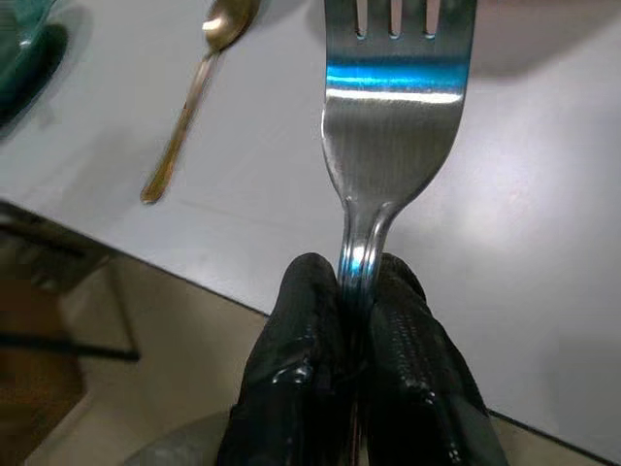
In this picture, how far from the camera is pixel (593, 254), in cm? 13.2 centimetres
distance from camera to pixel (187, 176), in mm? 243 millimetres
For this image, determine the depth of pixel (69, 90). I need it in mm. 379 millimetres
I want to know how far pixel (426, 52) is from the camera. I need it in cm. 9.5 centimetres
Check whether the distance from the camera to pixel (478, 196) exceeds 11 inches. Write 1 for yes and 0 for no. 0
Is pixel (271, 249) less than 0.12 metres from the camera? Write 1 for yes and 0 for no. 0
